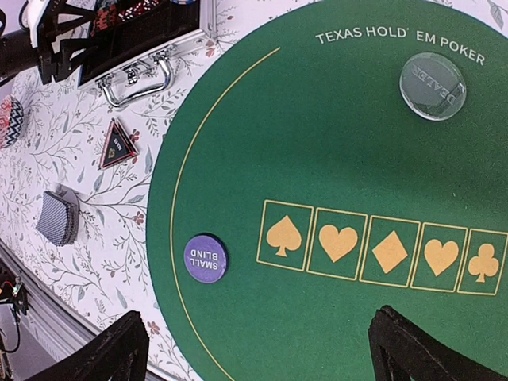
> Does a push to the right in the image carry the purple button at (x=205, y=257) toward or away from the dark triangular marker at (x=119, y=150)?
away from
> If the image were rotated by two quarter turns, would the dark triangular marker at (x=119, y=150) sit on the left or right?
right
